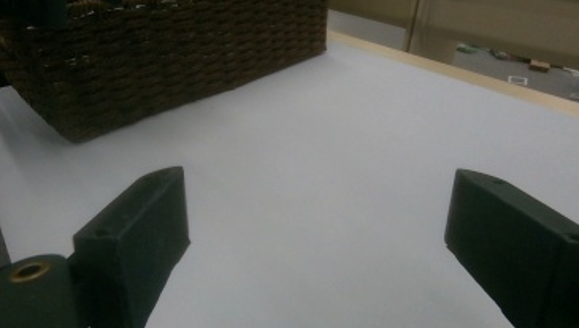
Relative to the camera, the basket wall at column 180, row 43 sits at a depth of 364 mm.
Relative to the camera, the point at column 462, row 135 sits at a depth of 350 mm.
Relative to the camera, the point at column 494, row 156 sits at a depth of 322 mm.
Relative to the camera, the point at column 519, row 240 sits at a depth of 75 mm.
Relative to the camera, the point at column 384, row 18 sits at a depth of 1816 mm.
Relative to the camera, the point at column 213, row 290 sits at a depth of 211 mm.
